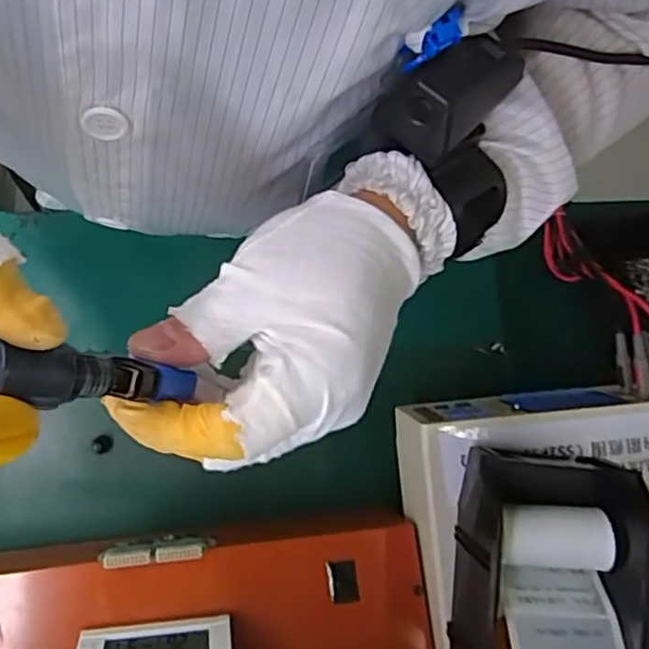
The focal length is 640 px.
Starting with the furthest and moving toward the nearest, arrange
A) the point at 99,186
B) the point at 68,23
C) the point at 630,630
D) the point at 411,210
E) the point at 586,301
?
the point at 586,301 > the point at 630,630 > the point at 99,186 > the point at 411,210 > the point at 68,23

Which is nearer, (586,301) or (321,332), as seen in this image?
(321,332)

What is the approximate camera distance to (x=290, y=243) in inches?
9.49

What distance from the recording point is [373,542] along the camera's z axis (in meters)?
0.534

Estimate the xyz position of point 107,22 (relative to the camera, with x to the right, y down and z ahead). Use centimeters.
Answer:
(-7.7, -10.8, 21.0)

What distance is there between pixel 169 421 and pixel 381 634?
37.7 cm

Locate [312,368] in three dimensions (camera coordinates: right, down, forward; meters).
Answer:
(-0.005, 0.014, 0.222)

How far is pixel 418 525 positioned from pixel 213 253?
0.267 meters

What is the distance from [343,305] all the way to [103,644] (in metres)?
0.374

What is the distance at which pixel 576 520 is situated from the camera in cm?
49.8

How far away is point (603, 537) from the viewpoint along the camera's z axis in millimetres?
486

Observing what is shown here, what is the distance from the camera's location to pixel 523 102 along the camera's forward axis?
0.290m

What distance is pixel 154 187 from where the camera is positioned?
304 millimetres

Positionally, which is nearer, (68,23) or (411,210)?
(68,23)

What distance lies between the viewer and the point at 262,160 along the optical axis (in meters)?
0.291

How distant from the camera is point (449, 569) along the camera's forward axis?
1.678ft

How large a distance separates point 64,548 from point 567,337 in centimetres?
48.8

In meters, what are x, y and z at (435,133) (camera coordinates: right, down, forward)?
(0.041, -0.073, 0.246)

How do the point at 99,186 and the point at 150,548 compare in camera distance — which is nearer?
the point at 99,186

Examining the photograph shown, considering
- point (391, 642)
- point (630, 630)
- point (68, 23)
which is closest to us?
point (68, 23)

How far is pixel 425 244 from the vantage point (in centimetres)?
27.1

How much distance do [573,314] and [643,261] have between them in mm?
92

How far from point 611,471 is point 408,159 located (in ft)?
1.022
